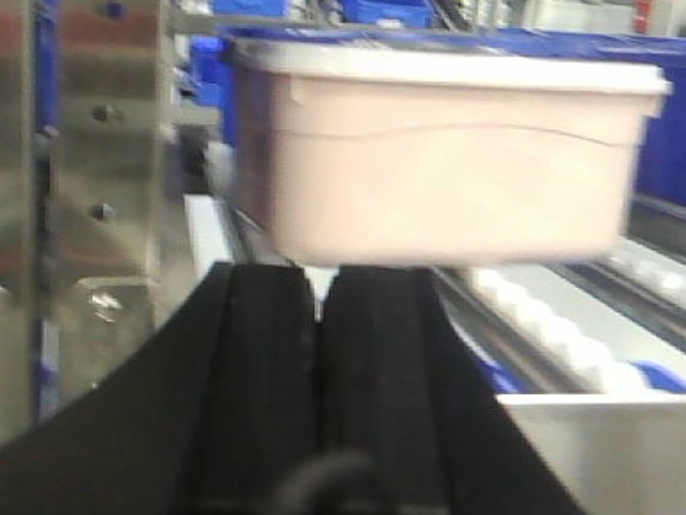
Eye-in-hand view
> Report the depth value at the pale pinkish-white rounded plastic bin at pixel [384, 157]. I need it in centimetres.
Close to 58.8 cm.
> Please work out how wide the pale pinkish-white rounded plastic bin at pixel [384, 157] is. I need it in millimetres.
The pale pinkish-white rounded plastic bin at pixel [384, 157]: about 147 mm.
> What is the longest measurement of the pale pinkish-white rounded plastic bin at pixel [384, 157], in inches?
11.4 in.
